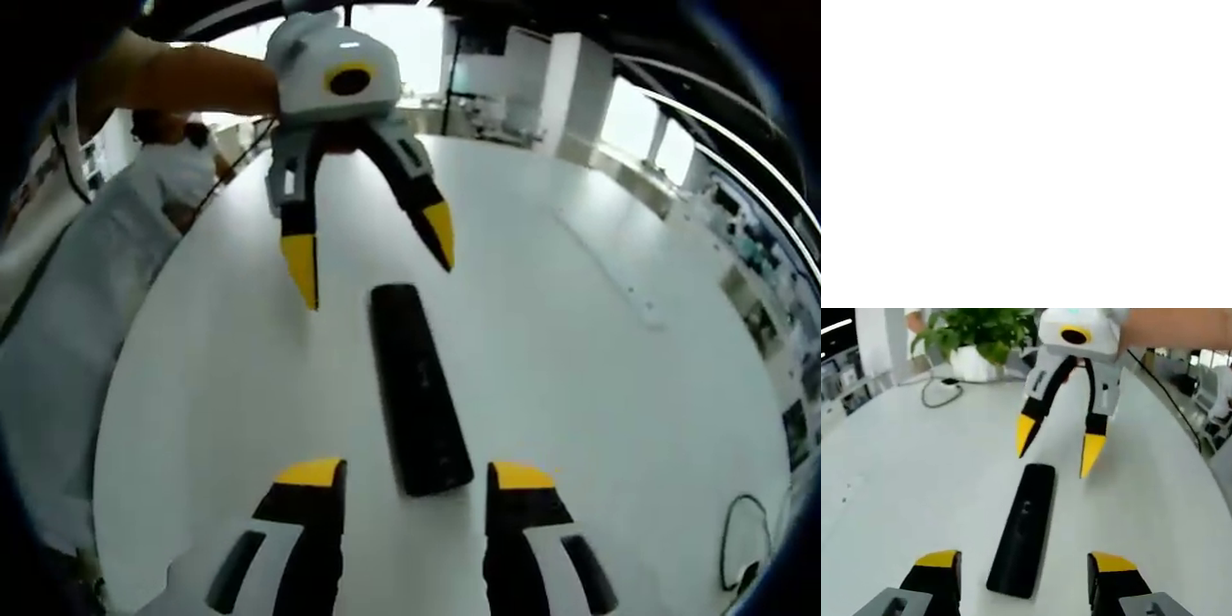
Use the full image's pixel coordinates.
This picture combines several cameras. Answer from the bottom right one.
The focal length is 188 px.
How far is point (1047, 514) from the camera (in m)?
0.181
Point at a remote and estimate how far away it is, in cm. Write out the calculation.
Location: (1023, 528)
Endpoints: (1006, 523), (1047, 535)
Size in pixels = sqrt((1047 - 1006)^2 + (535 - 523)^2) = 43 px
Real size ≈ 3.9 cm
Distance = focal length * real size / size in pixels = 188 * 3.9 / 43 = 17.1 cm
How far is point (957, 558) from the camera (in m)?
0.096
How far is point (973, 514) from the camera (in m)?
0.191
